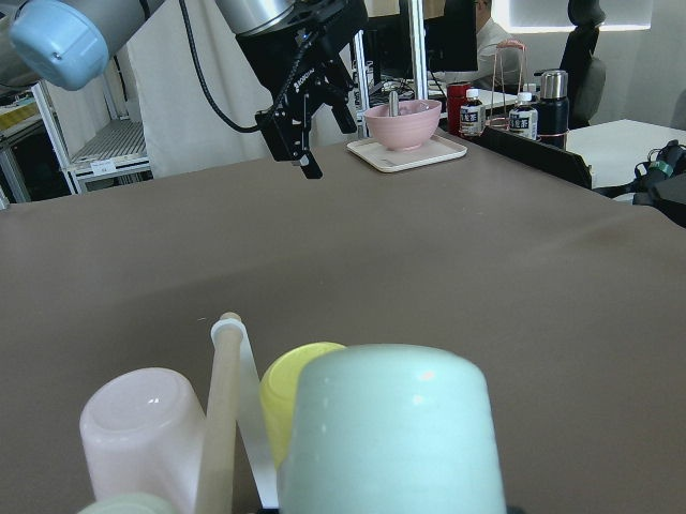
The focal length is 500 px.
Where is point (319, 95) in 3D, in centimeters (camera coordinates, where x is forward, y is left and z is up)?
(53.5, 2.6, 17.3)

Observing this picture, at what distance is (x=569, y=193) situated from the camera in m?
0.85

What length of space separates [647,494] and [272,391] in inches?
11.01

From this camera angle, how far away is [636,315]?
52.4cm

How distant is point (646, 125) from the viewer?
58.41 inches

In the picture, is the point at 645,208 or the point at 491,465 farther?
the point at 645,208

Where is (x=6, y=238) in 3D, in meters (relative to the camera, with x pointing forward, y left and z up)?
(1.055, 0.720, 0.037)

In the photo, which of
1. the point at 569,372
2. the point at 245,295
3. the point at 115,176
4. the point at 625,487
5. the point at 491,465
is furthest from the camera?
the point at 115,176

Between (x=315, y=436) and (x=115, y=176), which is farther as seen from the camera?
(x=115, y=176)

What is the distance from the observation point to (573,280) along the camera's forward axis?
601 mm

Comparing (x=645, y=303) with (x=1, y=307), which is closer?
(x=645, y=303)

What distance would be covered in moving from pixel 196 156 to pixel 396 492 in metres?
1.92

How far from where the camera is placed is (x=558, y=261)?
25.41 inches

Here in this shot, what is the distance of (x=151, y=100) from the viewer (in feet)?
5.84

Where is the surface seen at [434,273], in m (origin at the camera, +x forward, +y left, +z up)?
(0.666, -0.121, -0.024)

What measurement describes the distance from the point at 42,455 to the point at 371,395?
18.69 inches

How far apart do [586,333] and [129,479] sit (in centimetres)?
44.4

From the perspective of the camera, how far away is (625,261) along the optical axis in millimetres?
622

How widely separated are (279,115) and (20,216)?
99.1 cm

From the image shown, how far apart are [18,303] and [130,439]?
65.1cm

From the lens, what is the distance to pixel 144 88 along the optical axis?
176.1cm

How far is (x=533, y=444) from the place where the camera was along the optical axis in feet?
1.29

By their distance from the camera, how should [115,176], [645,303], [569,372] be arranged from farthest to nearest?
[115,176] → [645,303] → [569,372]
